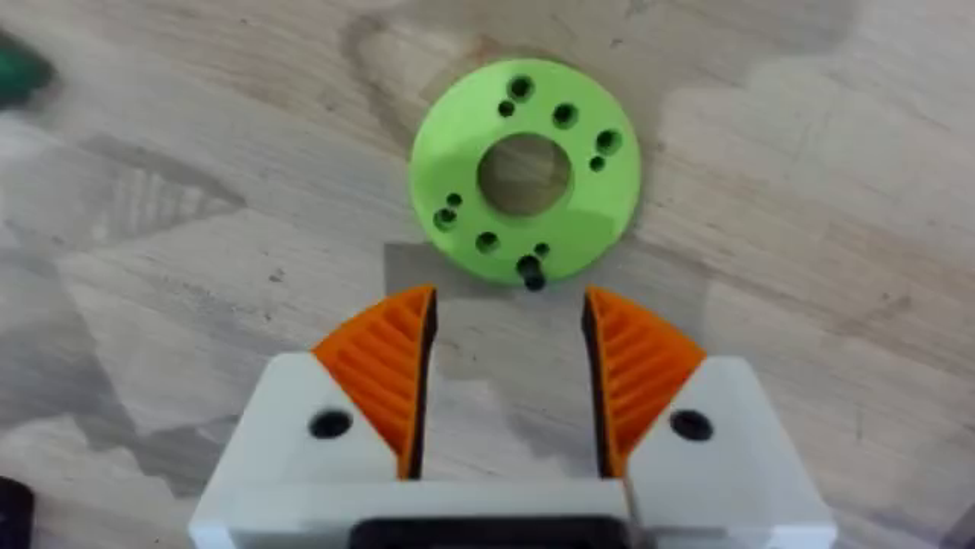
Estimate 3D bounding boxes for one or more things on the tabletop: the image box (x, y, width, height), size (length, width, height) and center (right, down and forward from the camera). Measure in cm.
1. green disc with holes: [410, 59, 231, 231]; [8.6, 8.4, 2.1]; [1.5, -4.0, 22.1] cm

